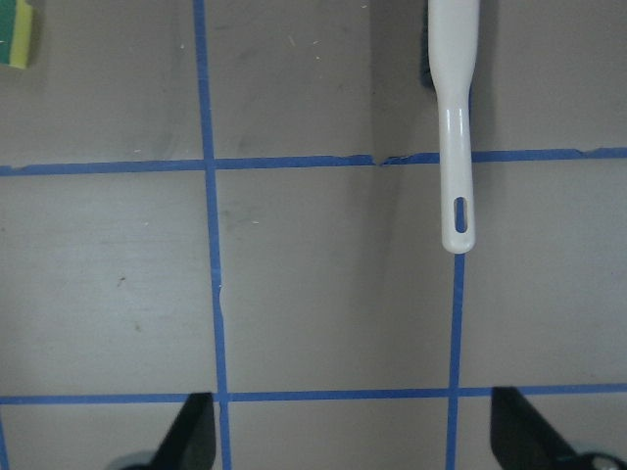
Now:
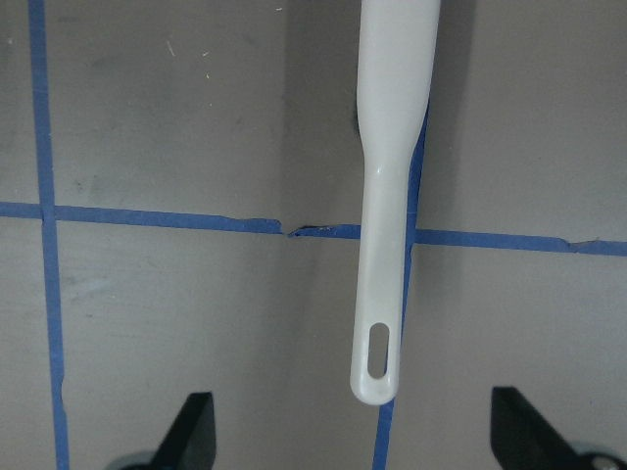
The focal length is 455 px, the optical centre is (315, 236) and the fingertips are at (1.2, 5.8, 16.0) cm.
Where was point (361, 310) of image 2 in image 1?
[445, 193]
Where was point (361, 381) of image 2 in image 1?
[450, 237]
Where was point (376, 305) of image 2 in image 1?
[457, 187]
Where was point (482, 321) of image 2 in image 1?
[523, 214]
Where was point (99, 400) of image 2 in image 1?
[247, 304]
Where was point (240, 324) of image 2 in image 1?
[347, 234]
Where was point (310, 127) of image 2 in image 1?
[390, 86]
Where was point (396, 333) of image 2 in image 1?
[472, 203]
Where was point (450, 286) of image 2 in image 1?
[497, 191]
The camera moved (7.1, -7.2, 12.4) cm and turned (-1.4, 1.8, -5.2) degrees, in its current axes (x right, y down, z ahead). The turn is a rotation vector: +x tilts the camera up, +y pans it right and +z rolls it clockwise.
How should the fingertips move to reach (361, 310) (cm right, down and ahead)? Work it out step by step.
Match in image 1: (445, 193)
Lens distortion: small
Corrected for the turn = (445, 193) rotated by (1.4, -1.8, 5.2) degrees = (434, 193)
Disparity in y = 193 - 310 = -117 px
Pixels from centre = 193 - 236 = -43 px
Depth = (focal length · move down - pixels from centre · move ahead) / disparity = (455 · (-7.2) - (-43) · 12.4) / (-117) = (-3276 - (-533.2)) / (-117) = -2742.8 / (-117) = 23.4 cm
Right of the camera = (x - centre x) · depth / focal length = (361 - 315) · 23.4 / 455 = 2.4 cm
Down from the camera = (y - centre y) · depth / focal length = (310 - 236) · 23.4 / 455 = 3.8 cm
From the fingertips = (right, down, depth) - fingertips = (2.4, 3.8, 23.4) - (1.2, 5.8, 16.0) = (1.2, -2.0, 7.4) cm
Is that point where the fingertips would close? no
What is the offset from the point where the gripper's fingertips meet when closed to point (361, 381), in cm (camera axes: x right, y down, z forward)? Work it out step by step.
Match in image 1: (450, 237)
Lens distortion: small
Corrected for the turn = (450, 237) rotated by (1.4, -1.8, 5.2) degrees = (434, 237)
Disparity in y = 237 - 381 = -144 px
Pixels from centre = 237 - 236 = 1 px
Depth = (focal length · move down - pixels from centre · move ahead) / disparity = (455 · (-7.2) - 1 · 12.4) / (-144) = (-3276 - 12.4) / (-144) = -3288.4 / (-144) = 22.8 cm
Right of the camera = (x - centre x) · depth / focal length = (361 - 315) · 22.8 / 455 = 2.3 cm
Down from the camera = (y - centre y) · depth / focal length = (381 - 236) · 22.8 / 455 = 7.3 cm
From the fingertips = (right, down, depth) - fingertips = (2.3, 7.3, 22.8) - (1.2, 5.8, 16.0) = (1.1, 1.5, 6.8) cm
Is that point where the fingertips would close? no
